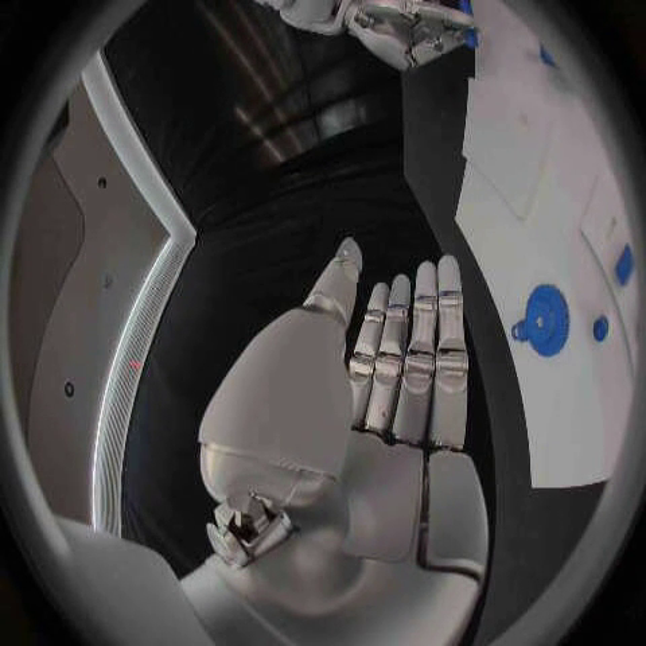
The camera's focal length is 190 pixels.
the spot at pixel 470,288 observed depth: 27 cm
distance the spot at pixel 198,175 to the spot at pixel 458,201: 178 cm
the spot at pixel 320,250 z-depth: 91 cm
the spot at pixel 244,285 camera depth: 97 cm
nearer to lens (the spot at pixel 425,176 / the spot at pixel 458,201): the spot at pixel 458,201
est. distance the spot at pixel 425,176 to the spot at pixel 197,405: 116 cm
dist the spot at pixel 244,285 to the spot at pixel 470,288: 101 cm
